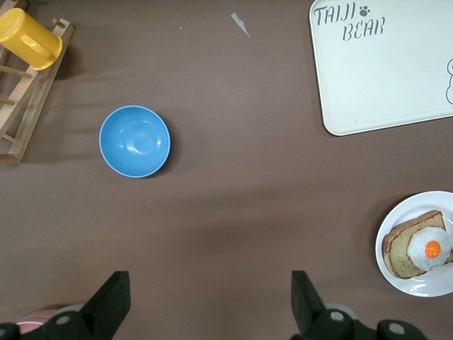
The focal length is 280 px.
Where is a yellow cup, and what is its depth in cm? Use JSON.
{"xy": [28, 39], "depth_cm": 44.9}
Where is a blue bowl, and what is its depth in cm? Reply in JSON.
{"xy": [134, 140], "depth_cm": 55.1}
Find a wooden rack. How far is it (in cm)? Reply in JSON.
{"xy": [28, 84], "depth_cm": 50.2}
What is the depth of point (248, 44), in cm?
53.4
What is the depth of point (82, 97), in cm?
55.5
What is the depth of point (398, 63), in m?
0.527
